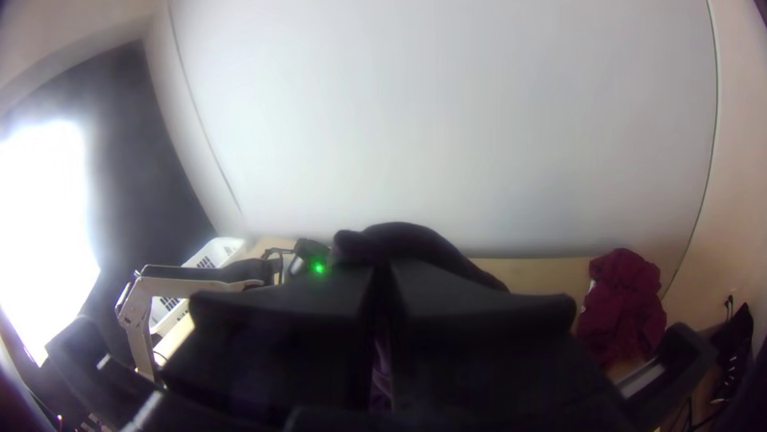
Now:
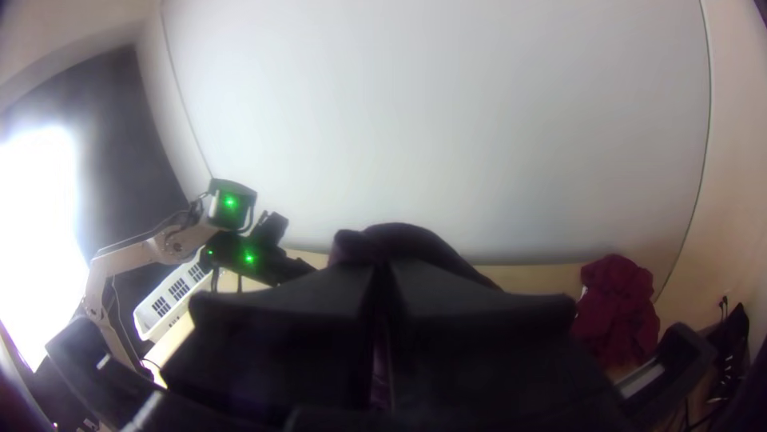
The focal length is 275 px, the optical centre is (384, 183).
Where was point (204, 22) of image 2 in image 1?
[212, 21]
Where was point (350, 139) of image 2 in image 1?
[359, 134]
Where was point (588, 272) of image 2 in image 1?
[596, 266]
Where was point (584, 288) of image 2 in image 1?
[592, 281]
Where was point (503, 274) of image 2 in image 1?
[512, 267]
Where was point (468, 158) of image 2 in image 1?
[477, 152]
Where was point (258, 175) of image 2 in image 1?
[266, 173]
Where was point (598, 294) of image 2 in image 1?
[606, 287]
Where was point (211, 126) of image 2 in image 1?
[220, 123]
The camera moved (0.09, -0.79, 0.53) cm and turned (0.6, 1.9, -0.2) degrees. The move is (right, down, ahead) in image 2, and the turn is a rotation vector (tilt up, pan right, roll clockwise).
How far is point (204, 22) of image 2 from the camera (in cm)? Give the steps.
In image 1: (212, 21)
Lens distortion: too large to triangulate
Depth by eye ≈ 74.7 cm
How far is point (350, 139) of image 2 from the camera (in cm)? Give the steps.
In image 1: (359, 134)
Lens distortion: small
Without the rotation = (359, 134) rotated by (-0.6, -1.9, 0.2) degrees = (350, 137)
Parallax in y = 137 - 139 = -2 px, too small to triangulate
Depth by eye ≈ 72.4 cm
